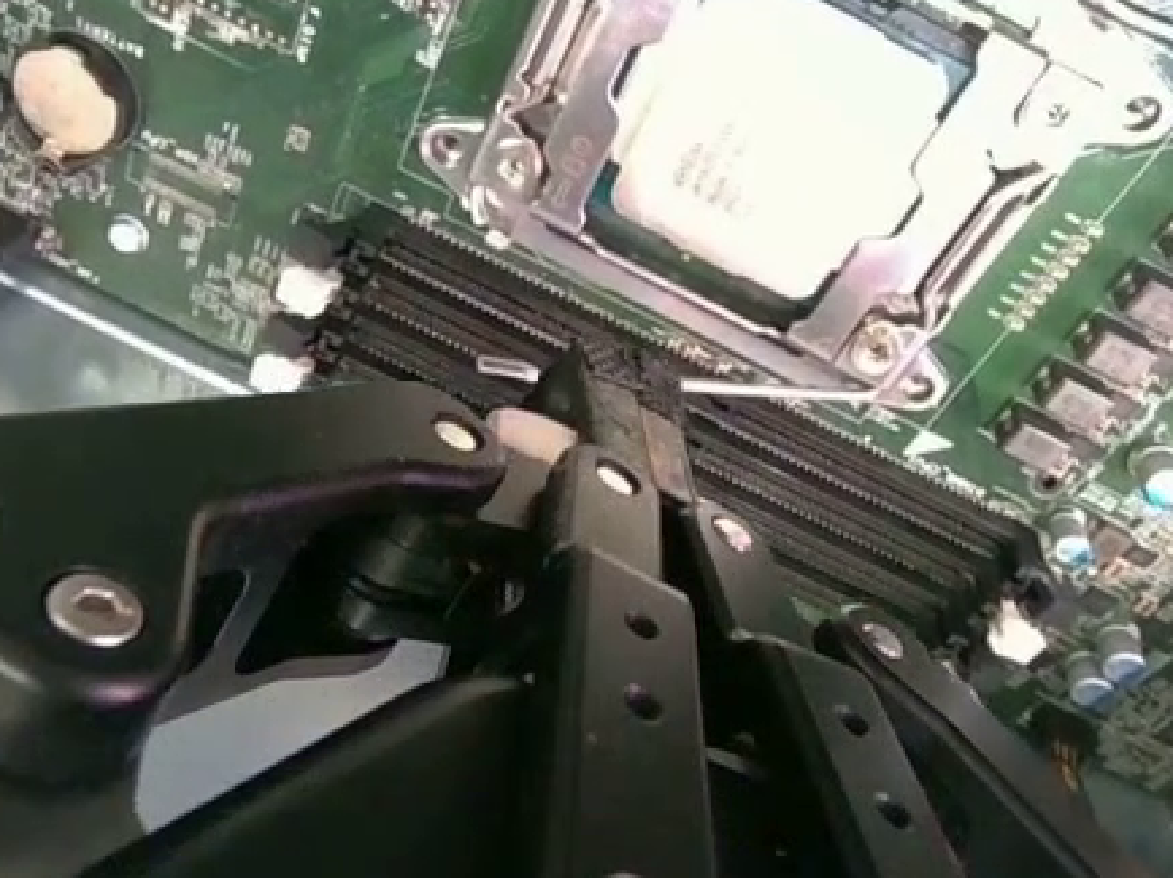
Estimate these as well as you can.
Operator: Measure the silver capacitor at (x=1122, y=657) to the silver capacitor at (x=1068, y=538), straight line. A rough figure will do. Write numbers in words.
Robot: Three centimetres
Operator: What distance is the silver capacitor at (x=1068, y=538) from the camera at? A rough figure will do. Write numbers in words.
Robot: Twenty centimetres
